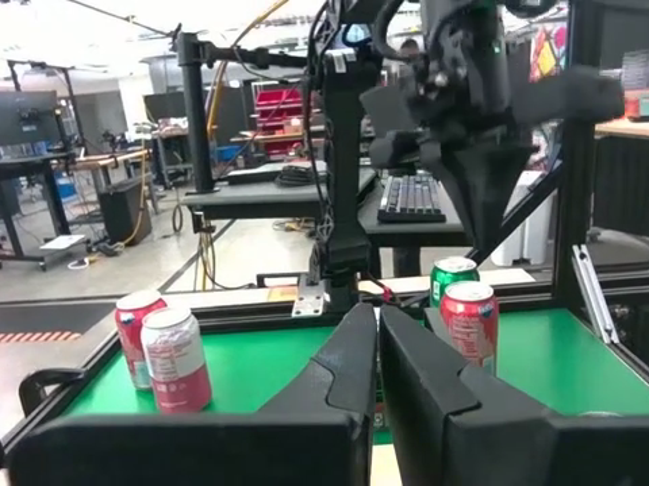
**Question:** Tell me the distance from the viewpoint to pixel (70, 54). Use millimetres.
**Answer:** 4746 millimeters

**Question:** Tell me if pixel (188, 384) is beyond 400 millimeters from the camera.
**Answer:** yes

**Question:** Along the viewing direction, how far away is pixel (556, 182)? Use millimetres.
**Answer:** 641 millimeters

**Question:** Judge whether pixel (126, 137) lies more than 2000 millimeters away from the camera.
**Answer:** yes

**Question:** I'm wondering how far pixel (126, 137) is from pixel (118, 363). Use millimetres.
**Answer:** 4993 millimeters

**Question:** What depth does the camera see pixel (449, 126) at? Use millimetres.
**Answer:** 304 millimeters

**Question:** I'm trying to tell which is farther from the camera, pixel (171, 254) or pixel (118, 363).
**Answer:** pixel (171, 254)

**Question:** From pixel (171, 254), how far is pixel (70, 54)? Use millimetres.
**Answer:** 2648 millimeters

